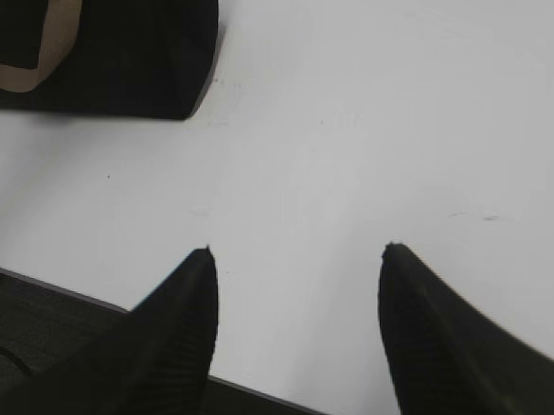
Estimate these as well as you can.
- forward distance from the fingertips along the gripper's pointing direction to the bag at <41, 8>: 295 millimetres
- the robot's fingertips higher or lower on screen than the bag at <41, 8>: lower
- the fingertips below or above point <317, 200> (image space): below
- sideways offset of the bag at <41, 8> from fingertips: 196 millimetres to the left
